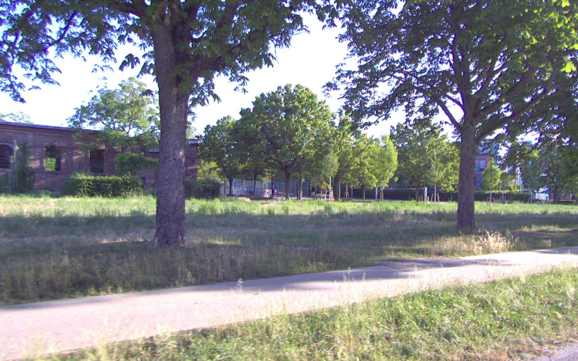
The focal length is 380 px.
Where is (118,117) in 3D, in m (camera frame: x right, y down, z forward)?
(-17.68, -6.28, 38.34)

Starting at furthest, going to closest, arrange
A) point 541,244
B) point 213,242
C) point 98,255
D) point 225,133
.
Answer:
point 225,133, point 541,244, point 213,242, point 98,255

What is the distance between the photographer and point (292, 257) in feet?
23.6

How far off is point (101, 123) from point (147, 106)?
5.62 m

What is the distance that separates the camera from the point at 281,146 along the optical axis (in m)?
35.3

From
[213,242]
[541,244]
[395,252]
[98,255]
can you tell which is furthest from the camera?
[541,244]

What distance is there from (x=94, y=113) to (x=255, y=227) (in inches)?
1327

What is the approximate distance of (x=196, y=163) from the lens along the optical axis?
58.4 meters

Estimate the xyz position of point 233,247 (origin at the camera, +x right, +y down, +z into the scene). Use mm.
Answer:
(-1094, 1258, 7292)

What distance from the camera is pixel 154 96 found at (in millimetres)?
7244

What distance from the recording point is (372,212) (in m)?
17.5

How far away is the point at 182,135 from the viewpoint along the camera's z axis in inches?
297

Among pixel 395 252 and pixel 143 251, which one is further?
pixel 395 252

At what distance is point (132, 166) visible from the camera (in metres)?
32.3

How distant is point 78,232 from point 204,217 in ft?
19.6

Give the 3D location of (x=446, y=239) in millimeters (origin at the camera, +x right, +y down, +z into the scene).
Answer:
(4129, 1516, 10348)

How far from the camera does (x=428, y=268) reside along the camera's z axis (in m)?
7.27

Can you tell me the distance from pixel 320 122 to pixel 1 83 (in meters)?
30.0

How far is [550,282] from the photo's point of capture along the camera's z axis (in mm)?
6449

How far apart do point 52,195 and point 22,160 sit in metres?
14.2

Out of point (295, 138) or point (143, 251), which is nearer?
point (143, 251)

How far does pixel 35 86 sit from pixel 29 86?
0.17 m

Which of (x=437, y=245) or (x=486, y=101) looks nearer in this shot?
(x=437, y=245)
